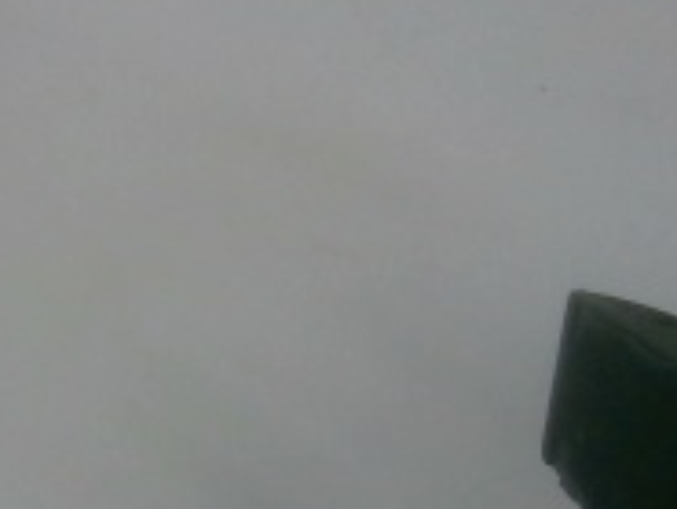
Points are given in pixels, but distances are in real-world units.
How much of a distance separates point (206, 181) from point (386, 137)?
66 mm

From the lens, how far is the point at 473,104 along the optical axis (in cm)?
30.5

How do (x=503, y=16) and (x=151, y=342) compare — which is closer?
(x=151, y=342)

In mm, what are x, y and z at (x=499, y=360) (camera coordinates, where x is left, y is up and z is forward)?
(-42, -29, 229)

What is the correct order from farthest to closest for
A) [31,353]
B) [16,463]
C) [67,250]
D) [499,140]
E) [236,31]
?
[236,31] > [499,140] > [67,250] > [31,353] > [16,463]

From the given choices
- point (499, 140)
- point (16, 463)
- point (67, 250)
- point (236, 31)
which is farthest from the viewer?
point (236, 31)

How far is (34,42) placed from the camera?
1.063 ft

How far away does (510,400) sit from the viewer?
0.220m

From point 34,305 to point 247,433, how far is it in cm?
7.8

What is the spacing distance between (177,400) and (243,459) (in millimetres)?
25

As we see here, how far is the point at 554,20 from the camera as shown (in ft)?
1.122

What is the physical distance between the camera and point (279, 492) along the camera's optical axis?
0.197m

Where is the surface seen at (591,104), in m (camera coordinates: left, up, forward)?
(-0.087, 0.053, 0.307)

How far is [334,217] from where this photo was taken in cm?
26.2

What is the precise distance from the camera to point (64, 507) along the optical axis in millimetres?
189

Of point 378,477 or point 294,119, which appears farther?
point 294,119

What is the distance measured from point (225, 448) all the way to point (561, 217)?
0.131 metres

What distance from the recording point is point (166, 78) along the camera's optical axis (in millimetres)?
310

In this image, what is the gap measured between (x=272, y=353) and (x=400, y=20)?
0.175 meters

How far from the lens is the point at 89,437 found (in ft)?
0.663

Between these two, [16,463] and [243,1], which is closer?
[16,463]

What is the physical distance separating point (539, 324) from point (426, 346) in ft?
0.107

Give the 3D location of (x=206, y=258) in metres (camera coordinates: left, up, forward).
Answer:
(0.042, -0.001, 0.247)
